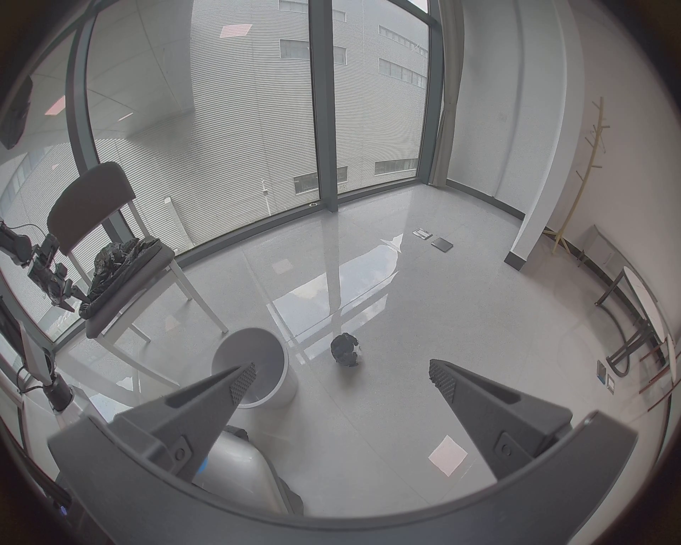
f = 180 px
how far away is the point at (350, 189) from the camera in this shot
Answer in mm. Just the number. 1649
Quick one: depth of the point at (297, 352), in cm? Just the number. 66.9
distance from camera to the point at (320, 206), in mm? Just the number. 1491
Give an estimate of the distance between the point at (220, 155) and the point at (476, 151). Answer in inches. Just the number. 101.5
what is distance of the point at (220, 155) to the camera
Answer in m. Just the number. 0.891
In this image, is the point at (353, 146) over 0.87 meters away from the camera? Yes.
